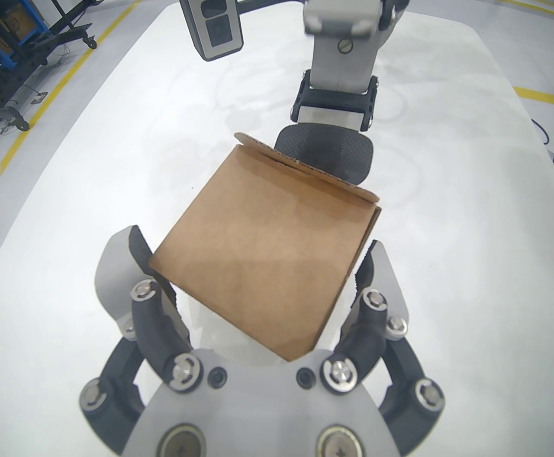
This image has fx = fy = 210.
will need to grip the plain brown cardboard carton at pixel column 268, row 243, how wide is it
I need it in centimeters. 8.3 cm
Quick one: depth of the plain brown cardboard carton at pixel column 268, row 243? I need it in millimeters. 94 mm
